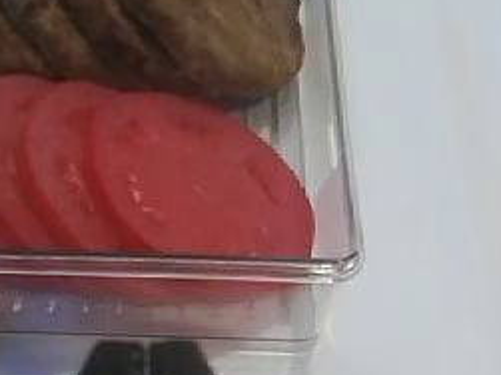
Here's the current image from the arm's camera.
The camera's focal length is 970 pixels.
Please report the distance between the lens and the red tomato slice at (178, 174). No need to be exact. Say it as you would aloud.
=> thirty-one centimetres
